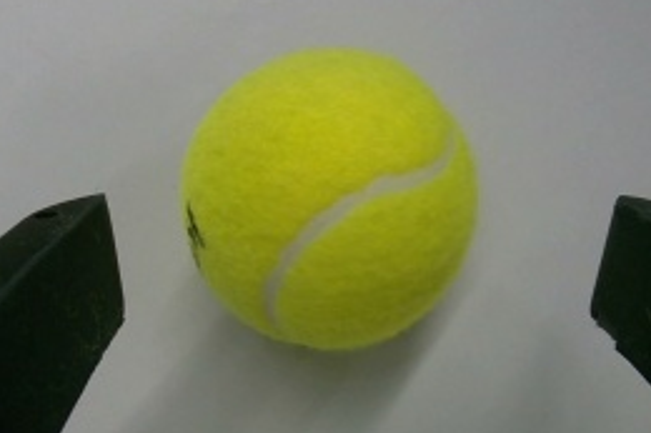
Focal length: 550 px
(1) Find the true width of the tennis ball. Answer in mm. Tell me briefly.
Solution: 58 mm or so.
(2) How far does the camera sit from the tennis ball, in mm? Tell me briefly.
Solution: 94 mm or so.
